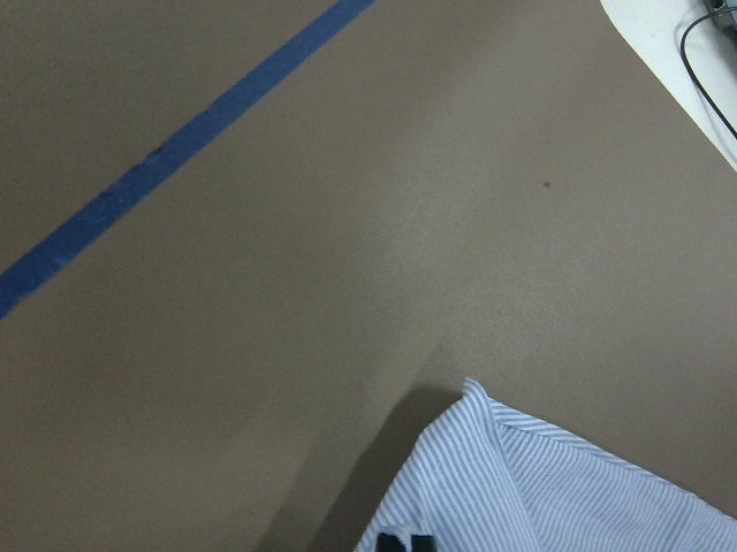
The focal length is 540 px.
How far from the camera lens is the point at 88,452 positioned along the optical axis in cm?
16.1

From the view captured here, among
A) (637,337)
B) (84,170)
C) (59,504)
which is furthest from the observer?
(637,337)

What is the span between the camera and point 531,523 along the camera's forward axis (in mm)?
211

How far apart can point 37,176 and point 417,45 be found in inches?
6.45

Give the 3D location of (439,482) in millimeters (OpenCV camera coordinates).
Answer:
(25, 74, 194)

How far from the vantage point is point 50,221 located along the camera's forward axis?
16.9 centimetres

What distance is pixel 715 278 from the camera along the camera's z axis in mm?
295

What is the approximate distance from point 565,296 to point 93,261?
19.7 cm

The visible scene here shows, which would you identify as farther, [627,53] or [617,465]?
[627,53]

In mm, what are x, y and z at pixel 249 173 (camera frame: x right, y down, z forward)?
(-44, -39, 199)

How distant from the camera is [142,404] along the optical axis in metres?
0.170

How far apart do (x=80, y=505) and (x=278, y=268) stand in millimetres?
96

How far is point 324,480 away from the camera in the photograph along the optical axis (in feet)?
0.618

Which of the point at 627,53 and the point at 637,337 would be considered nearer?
the point at 637,337

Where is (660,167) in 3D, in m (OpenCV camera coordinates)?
(0.160, -0.062, 0.294)

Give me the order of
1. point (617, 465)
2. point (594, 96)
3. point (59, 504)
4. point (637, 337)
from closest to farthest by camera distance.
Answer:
1. point (59, 504)
2. point (617, 465)
3. point (637, 337)
4. point (594, 96)

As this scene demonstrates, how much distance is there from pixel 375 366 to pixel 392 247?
0.158 feet

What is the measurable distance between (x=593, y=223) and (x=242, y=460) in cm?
19.7

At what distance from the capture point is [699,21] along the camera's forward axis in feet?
1.690

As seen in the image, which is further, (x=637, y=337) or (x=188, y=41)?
(x=637, y=337)

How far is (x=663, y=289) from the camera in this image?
27.7 centimetres

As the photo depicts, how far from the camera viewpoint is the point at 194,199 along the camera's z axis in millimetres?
189

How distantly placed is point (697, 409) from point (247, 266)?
0.235 metres
